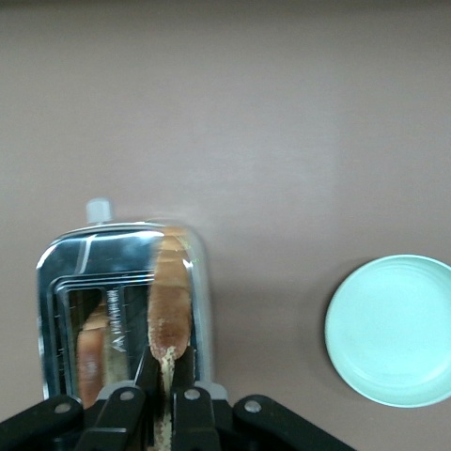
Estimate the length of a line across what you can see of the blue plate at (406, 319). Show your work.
True span ≈ 19.9 cm
Edges: (406, 255), (406, 406)
Span in the image = 406 - 255 = 151 px
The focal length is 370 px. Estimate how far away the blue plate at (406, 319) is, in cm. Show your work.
Distance = focal length · true span / span in the image = 370 · 19.9 / 151 = 48.8 cm
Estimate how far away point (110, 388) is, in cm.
13.1
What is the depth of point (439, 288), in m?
0.47
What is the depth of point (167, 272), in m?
0.17
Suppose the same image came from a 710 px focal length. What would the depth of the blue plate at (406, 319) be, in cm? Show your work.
Distance = focal length · true span / span in the image = 710 · 19.9 / 151 = 93.6 cm
